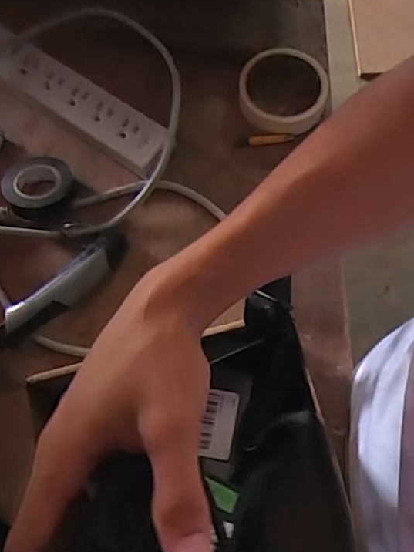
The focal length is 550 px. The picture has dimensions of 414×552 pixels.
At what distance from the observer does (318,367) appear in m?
0.476

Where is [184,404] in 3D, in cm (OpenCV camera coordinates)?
(-1.0, 5.9, 25.2)

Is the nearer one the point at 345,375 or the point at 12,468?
the point at 12,468

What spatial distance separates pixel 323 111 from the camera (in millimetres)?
553

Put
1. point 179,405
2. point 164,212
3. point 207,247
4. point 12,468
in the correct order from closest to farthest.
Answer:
point 179,405
point 207,247
point 12,468
point 164,212

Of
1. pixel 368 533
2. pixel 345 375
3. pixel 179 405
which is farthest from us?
pixel 345 375

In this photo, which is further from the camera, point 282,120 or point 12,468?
point 282,120

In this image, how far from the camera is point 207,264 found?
0.944 feet

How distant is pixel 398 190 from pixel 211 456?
228mm

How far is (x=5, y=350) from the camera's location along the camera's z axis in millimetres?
484

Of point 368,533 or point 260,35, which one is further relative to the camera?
point 260,35

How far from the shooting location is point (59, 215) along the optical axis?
53.9 cm

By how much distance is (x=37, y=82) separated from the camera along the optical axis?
56.6 centimetres

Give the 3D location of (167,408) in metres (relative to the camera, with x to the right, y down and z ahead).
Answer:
(-0.018, 0.060, 0.250)

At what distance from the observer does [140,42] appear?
588 mm

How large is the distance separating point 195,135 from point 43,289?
0.704ft

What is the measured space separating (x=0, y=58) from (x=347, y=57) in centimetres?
138.3

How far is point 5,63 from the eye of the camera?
0.583 m

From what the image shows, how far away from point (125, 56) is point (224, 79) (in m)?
0.112

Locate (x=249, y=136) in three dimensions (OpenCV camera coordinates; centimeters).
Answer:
(4.4, -14.2, 55.6)

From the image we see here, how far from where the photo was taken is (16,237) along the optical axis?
521mm

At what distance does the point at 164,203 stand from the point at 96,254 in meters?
0.084

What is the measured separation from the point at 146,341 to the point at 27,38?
460 millimetres
